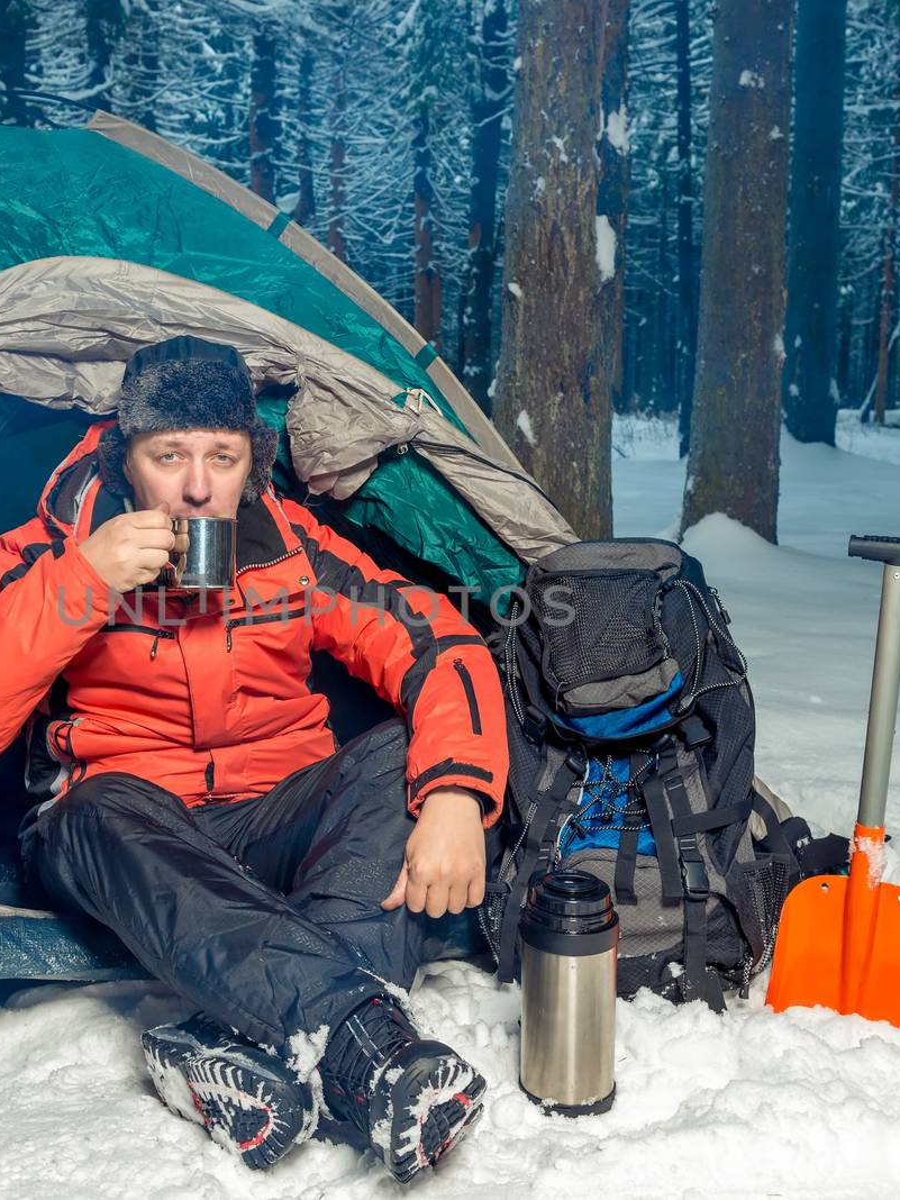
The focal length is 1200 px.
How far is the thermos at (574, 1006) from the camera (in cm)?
183.0
